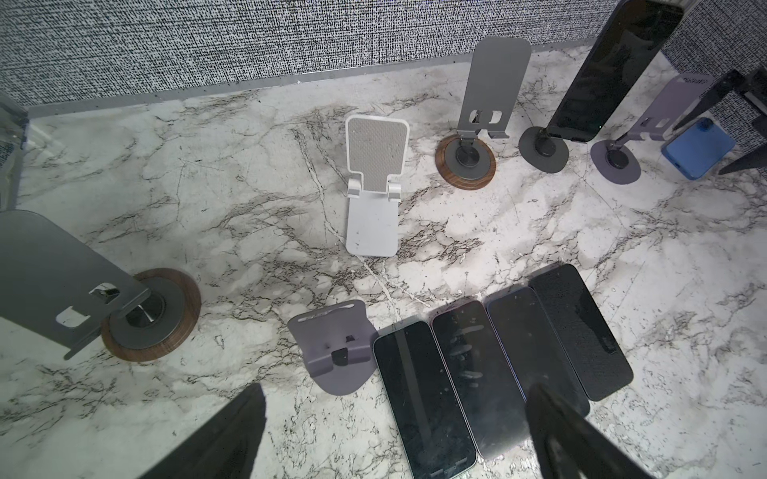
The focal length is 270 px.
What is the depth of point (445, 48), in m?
0.51
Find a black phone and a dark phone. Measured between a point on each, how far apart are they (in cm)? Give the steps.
Black phone: at (440, 451), depth: about 27.6 cm
Dark phone: at (643, 22), depth: about 28.5 cm
Offset in the image plane: about 47.4 cm
Depth offset = 28.5 - 27.6 = 0.9 cm
Total distance = sqrt(offset in the image plane^2 + depth offset^2) = sqrt(47.4^2 + 0.9^2) = 47.4 cm
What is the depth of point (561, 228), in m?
0.39
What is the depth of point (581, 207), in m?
0.41
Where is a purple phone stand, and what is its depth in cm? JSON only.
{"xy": [334, 333], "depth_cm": 23.2}
